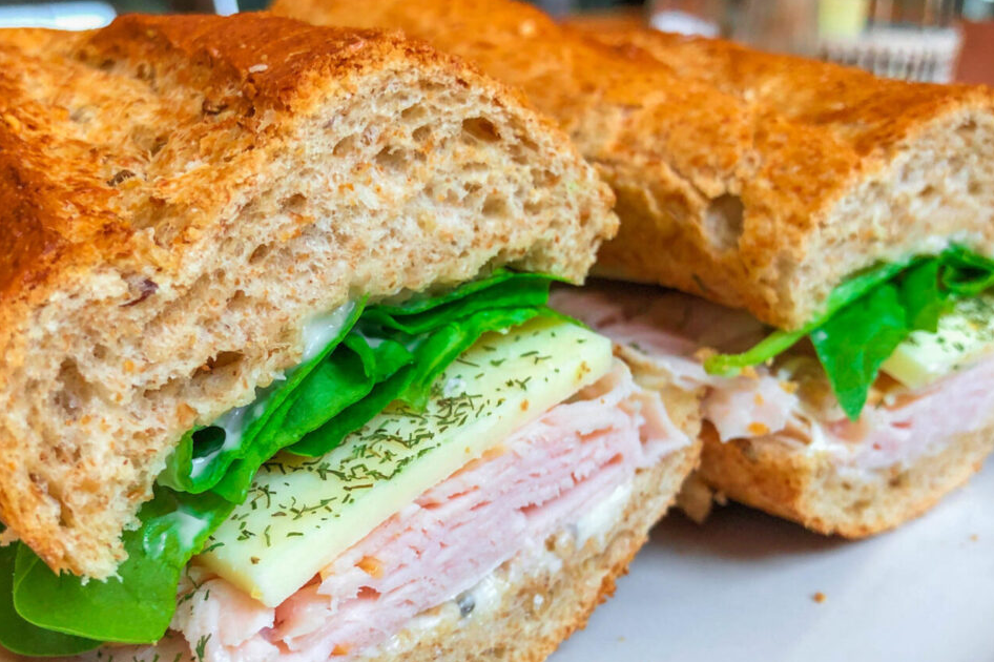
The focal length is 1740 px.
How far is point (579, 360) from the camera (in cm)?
26.8
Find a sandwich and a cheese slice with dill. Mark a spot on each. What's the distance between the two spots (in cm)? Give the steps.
Sandwich: pixel (216, 371), depth ≈ 23.0 cm
Cheese slice with dill: pixel (397, 458), depth ≈ 24.4 cm
Offset across the image ≈ 2.6 cm
Depth offset = 24.4 - 23.0 = 1.4 cm
Total distance = √(offset across the image² + depth offset²) = √(2.6² + 1.4²) = 3.0 cm
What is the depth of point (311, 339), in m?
0.24
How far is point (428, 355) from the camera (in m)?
0.25
